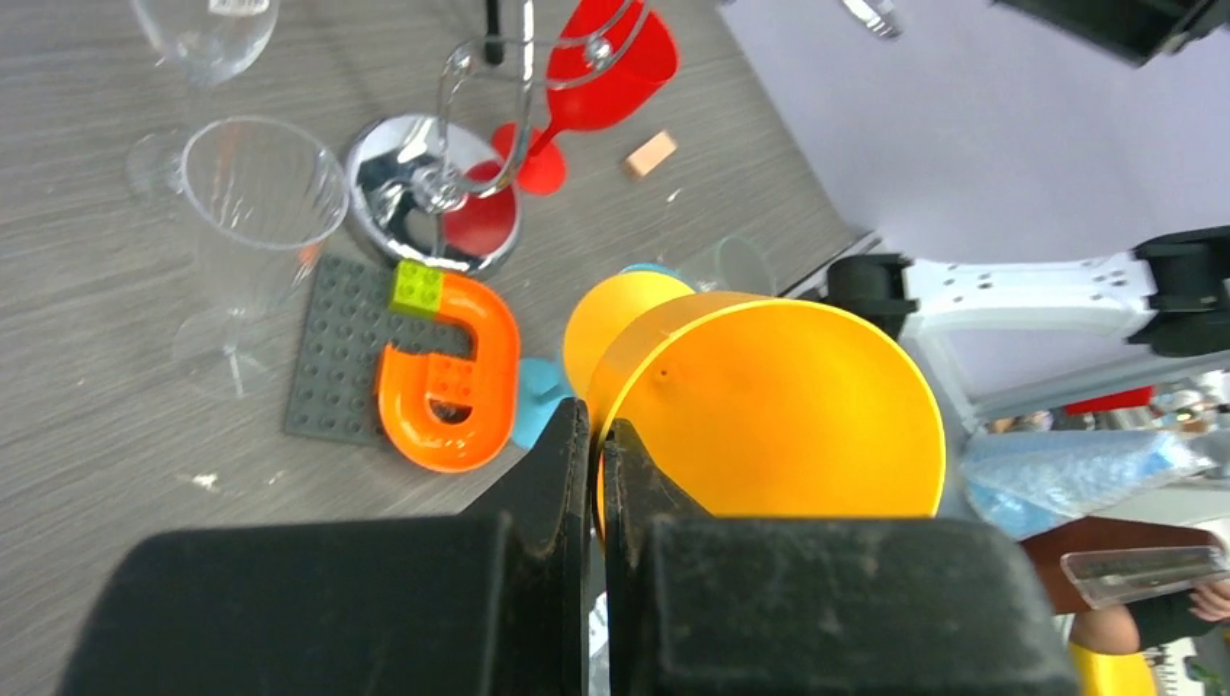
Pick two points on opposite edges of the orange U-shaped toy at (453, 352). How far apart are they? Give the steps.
Actual size ≈ 14.2 cm
Endpoints: (431, 469), (467, 279)
Size in the image = √((467 − 431)² + (469 − 279)²) = 193 px
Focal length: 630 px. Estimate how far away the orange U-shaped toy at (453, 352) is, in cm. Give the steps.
Distance = focal length × actual size / size in the image = 630 × 14.2 / 193 = 46.4 cm
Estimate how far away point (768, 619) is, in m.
0.03
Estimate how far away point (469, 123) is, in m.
0.55
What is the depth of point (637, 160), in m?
0.64
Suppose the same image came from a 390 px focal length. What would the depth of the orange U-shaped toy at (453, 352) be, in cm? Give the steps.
Distance = focal length × actual size / size in the image = 390 × 14.2 / 193 = 28.7 cm
